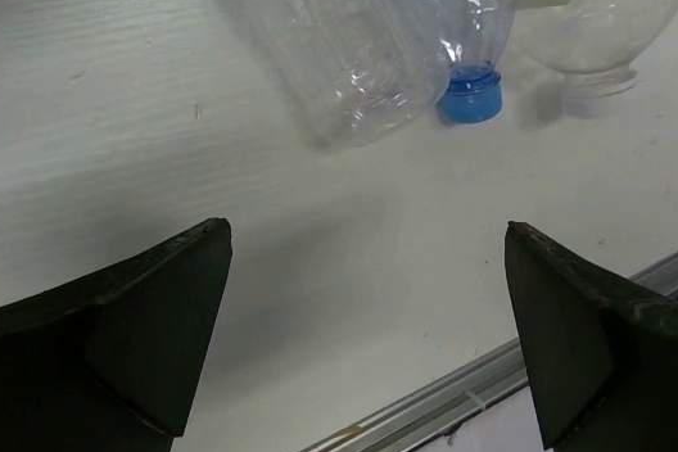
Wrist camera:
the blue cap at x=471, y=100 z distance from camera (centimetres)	26.6
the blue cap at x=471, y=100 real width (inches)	1.2
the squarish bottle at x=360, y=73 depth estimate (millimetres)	260
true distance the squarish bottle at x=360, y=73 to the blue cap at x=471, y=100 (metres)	0.060
